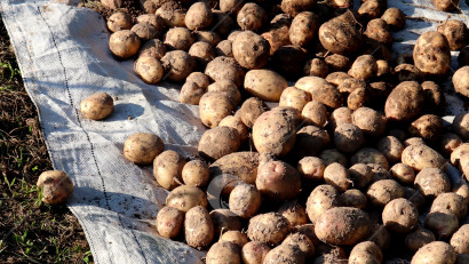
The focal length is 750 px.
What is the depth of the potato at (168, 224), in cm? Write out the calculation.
Endpoints: (169, 206), (169, 239)
Real size: about 15.5 cm
Size in the image = 239 - 206 = 33 px
Distance = focal length * real size / size in the image = 750 * 15.5 / 33 = 352.3 cm
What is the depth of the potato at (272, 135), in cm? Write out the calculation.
Endpoints: (277, 106), (277, 157)
Real size: about 26.1 cm
Size in the image = 157 - 106 = 51 px
Distance = focal length * real size / size in the image = 750 * 26.1 / 51 = 383.8 cm
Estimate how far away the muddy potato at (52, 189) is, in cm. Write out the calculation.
Endpoints: (36, 185), (73, 185)
Real size: about 17.6 cm
Size in the image = 73 - 36 = 37 px
Distance = focal length * real size / size in the image = 750 * 17.6 / 37 = 356.8 cm
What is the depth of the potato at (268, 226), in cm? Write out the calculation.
Endpoints: (246, 229), (289, 229)
Real size: about 19.8 cm
Size in the image = 289 - 246 = 43 px
Distance = focal length * real size / size in the image = 750 * 19.8 / 43 = 345.3 cm
